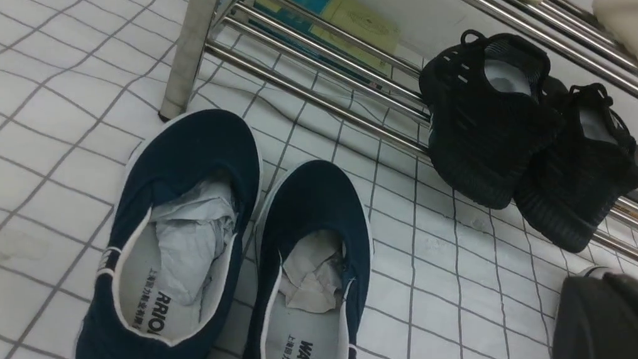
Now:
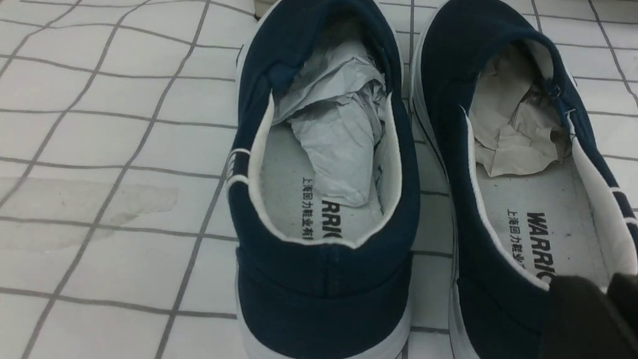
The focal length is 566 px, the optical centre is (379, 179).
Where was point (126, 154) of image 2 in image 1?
[16, 201]
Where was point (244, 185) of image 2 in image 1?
[110, 277]
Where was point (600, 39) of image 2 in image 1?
[410, 218]
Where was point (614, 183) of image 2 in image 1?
[353, 341]
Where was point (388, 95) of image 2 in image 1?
[234, 231]
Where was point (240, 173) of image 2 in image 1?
[110, 267]
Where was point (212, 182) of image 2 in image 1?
[78, 246]
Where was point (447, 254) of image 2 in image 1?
[236, 355]
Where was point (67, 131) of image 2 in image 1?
out of view
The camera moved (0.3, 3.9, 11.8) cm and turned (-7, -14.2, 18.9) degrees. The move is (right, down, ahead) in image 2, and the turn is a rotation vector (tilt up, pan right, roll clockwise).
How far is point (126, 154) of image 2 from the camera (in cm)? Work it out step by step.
In image 1: (16, 201)
Lens distortion: small
Corrected for the turn = (16, 201) rotated by (7, 14.2, -18.9) degrees = (202, 216)
Parallax in x = 202 - 126 = 76 px
Pixels from centre = 202 - 379 = -177 px
Depth = (focal length * move right - pixels from centre * move ahead) / parallax = (566 * 0.3 - (-177) * 11.8) / 76 = (169.8 - (-2088.6)) / 76 = 2258.4 / 76 = 29.7 cm
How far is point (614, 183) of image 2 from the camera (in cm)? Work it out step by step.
In image 1: (353, 341)
Lens distortion: small
Corrected for the turn = (353, 341) rotated by (7, 14.2, -18.9) degrees = (535, 249)
Parallax in x = 535 - 614 = -79 px
Pixels from centre = 535 - 379 = 156 px
Depth = (focal length * move right - pixels from centre * move ahead) / parallax = (566 * 0.3 - 156 * 11.8) / (-79) = (169.8 - 1840.8) / (-79) = -1671 / (-79) = 21.2 cm
